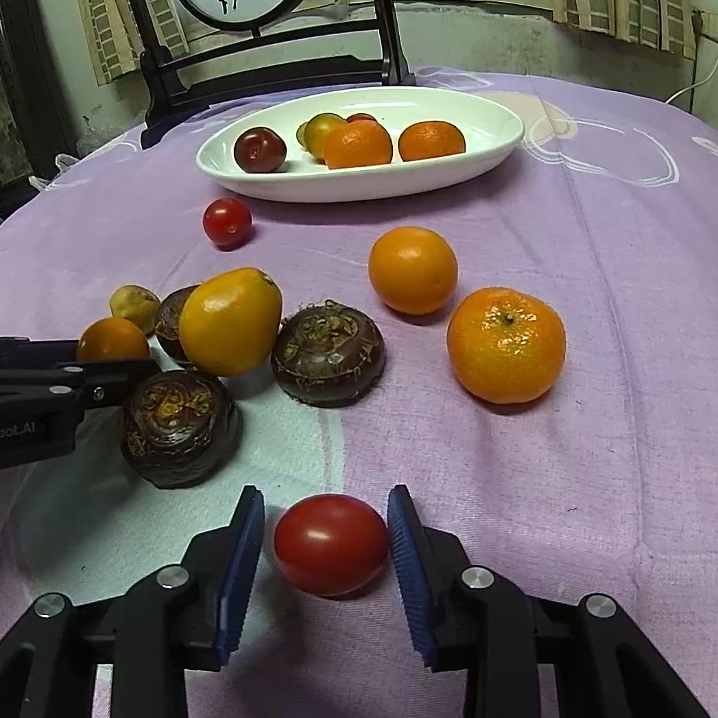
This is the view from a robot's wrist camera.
Input: The white plate near (489, 126): which way does the red cherry tomato near (330, 538) have to move to get there, right or left?
Output: Right
Input: Where is the white plate near (489, 126) vertically in the frame compared to the red cherry tomato near (330, 538), up or down?
Output: Up
Input: Is the red cherry tomato near (330, 538) thinner than 1.8 cm in width? Reply YES or NO.
Output: NO
Input: If the white plate near (489, 126) were pushed to the red cherry tomato near (330, 538), would it move closer to the viewer or farther from the viewer?
Output: Closer
